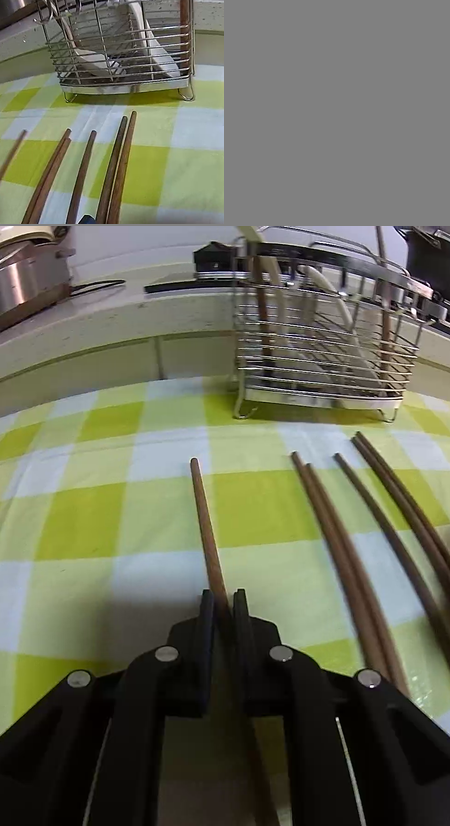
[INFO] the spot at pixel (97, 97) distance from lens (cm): 27.1
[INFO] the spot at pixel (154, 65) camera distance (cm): 20.5
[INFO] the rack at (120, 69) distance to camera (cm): 22.7
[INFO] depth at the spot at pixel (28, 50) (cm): 35.0
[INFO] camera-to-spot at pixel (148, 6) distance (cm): 23.8
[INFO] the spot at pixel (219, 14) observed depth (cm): 21.0
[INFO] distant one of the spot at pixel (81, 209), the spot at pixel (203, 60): spot at pixel (203, 60)
